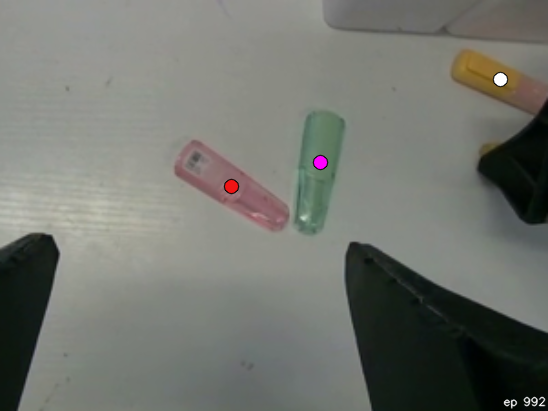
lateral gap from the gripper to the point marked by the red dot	0.5in to the right
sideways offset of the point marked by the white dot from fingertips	8.2in to the right
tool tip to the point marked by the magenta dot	9.3in
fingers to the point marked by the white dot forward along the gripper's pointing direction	9.1in
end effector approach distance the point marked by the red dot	5.8in
